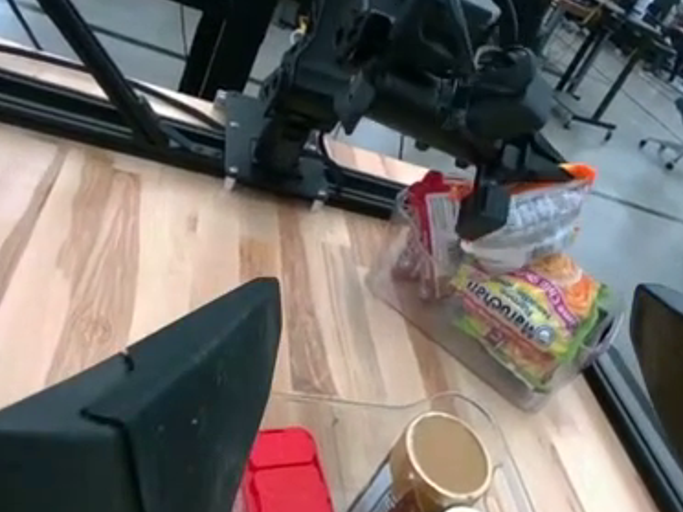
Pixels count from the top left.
> fingertips to the red box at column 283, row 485, forward component along the tool axis only? (in centimetres) Return JSON.
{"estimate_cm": 15.6}
> For the red box, give the up-or-down offset from the gripper's boresight in the wrist image. (in centimetres) Return JSON. Positive means up.
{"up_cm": -20.4}
> From the jaws, how far left or right is the red box? (in centimetres) Return JSON. Use signs: + is right.
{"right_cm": -7.7}
